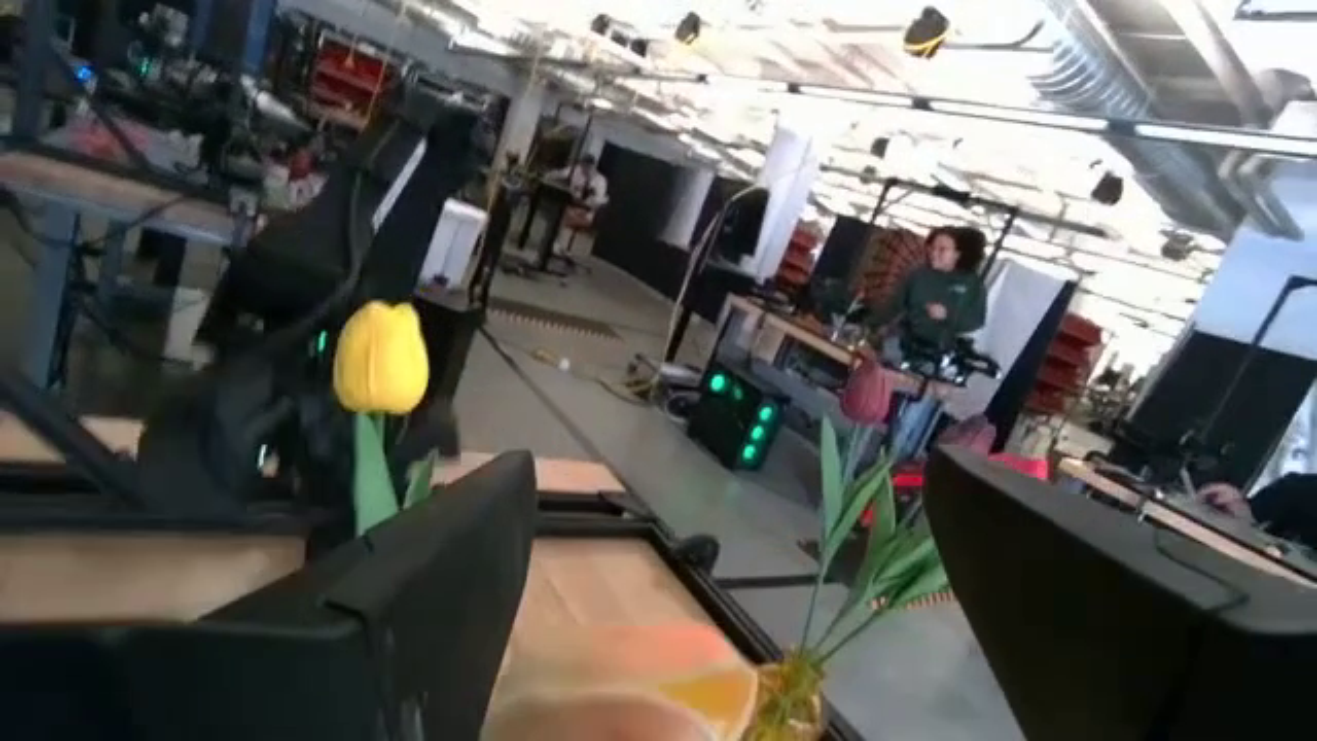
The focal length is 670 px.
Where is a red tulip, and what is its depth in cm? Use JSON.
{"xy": [867, 394], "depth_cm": 47.6}
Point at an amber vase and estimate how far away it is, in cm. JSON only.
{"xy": [789, 707], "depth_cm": 47.4}
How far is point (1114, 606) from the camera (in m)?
0.065
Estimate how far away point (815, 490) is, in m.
3.853
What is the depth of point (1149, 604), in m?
0.061
